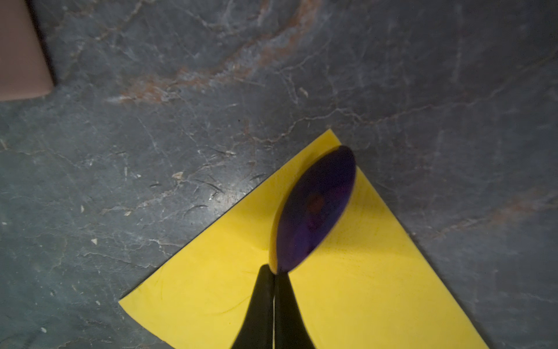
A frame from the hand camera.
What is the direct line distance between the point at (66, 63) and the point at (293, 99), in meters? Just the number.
0.106
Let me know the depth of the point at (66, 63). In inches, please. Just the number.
3.5
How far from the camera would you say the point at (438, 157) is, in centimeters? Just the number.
7.9
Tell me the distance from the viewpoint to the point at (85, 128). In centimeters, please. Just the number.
10.1
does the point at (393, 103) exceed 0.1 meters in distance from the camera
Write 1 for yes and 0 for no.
0
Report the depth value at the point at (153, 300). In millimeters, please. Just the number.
145
